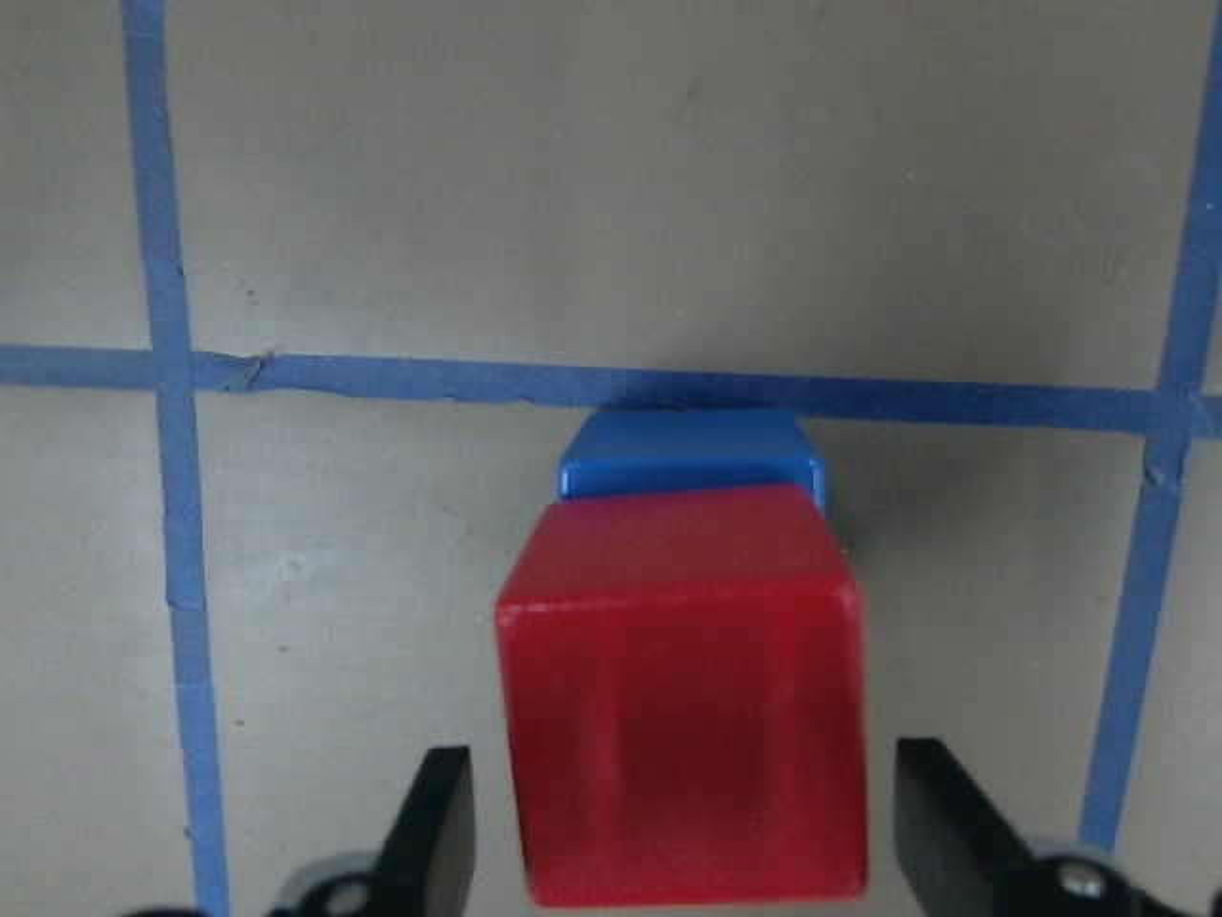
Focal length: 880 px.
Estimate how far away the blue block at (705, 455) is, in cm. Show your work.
Actual size: about 4.9 cm
Edges: (568, 448), (822, 461)
Size in pixels = sqrt((822 - 568)^2 + (461 - 448)^2) = 254 px
Distance from the camera = focal length * actual size / size in pixels = 880 * 4.9 / 254 = 17.0 cm
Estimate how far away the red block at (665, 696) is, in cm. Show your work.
Actual size: about 4.9 cm
Edges: (506, 703), (862, 689)
Size in pixels = sqrt((862 - 506)^2 + (703 - 689)^2) = 356 px
Distance from the camera = focal length * actual size / size in pixels = 880 * 4.9 / 356 = 12.1 cm
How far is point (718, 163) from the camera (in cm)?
19.7
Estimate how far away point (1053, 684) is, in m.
0.219
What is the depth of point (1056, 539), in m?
0.211
